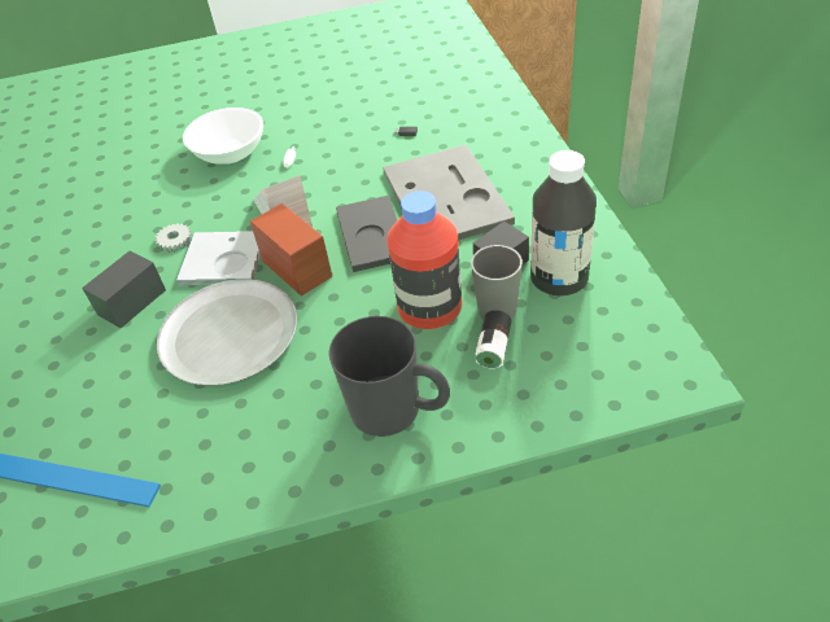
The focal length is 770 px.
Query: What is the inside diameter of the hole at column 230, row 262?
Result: 0.037 metres
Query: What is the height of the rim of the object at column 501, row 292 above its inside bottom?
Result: 0.062 metres
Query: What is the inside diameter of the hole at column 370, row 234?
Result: 0.031 metres
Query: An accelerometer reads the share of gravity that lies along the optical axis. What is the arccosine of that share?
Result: 43°
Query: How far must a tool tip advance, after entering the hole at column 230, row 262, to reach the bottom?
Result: 0.005 metres
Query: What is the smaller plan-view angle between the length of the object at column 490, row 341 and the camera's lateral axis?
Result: 76°
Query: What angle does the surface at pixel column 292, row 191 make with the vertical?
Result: 0°
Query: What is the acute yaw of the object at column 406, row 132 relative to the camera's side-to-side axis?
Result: 9°
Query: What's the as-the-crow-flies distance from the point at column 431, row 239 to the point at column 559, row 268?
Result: 0.137 metres
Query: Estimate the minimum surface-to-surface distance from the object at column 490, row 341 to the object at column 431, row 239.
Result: 0.030 metres
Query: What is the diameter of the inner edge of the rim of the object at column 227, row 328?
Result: 0.136 metres
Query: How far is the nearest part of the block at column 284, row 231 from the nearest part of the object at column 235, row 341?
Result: 0.013 metres
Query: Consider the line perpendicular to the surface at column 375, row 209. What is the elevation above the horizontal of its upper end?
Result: 90°
